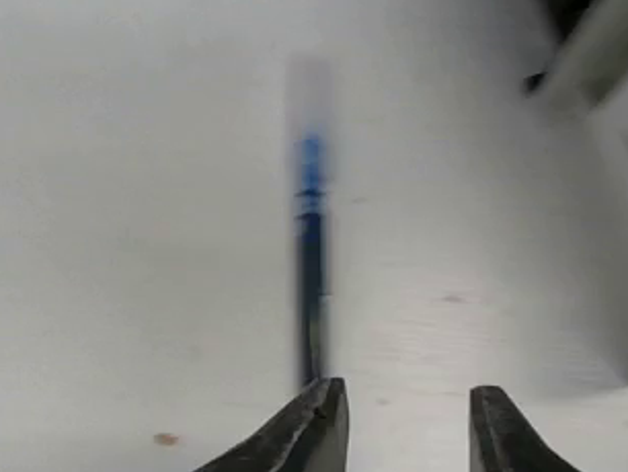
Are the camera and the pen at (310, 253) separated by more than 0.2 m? Yes.
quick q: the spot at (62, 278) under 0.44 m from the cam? Yes.
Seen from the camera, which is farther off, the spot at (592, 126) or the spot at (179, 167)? The spot at (179, 167).
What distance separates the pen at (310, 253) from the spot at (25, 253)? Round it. 0.10 m.
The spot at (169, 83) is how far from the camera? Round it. 0.30 m.
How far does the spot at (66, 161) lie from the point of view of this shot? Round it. 0.30 m.
